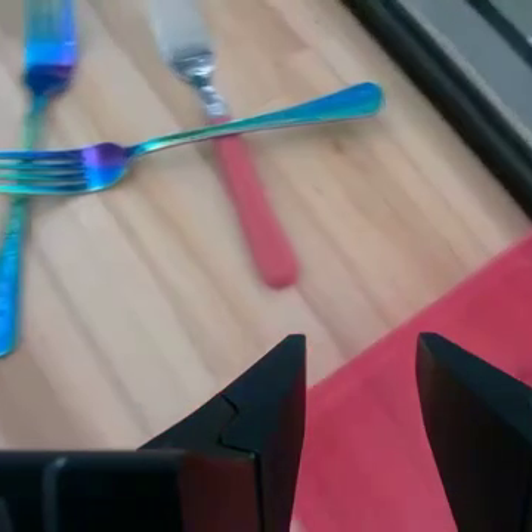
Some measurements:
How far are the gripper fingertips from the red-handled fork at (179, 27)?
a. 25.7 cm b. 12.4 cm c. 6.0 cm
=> a. 25.7 cm
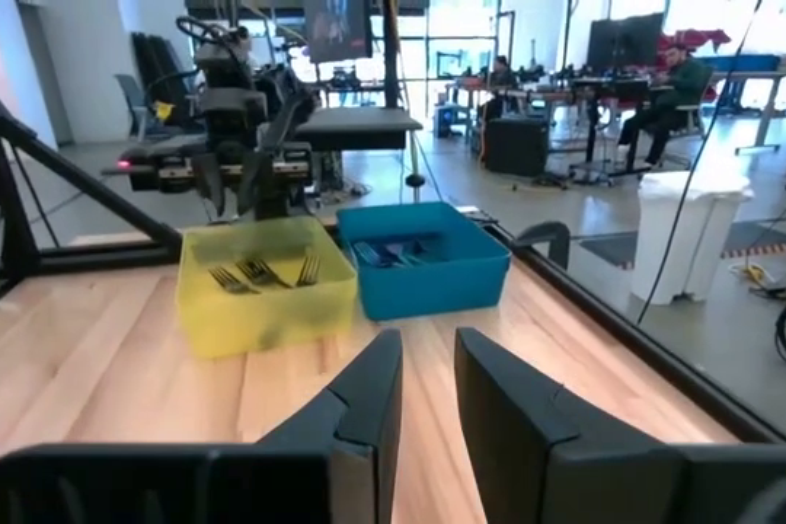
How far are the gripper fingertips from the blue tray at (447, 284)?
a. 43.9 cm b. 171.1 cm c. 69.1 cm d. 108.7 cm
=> a. 43.9 cm
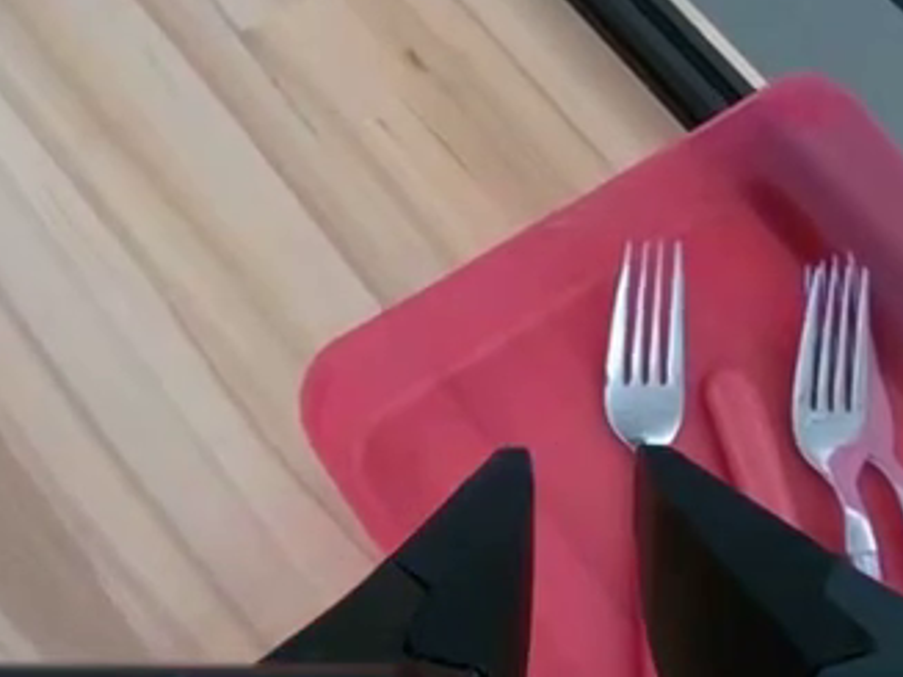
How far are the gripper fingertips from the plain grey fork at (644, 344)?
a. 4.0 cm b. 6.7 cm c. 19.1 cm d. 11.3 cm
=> c. 19.1 cm
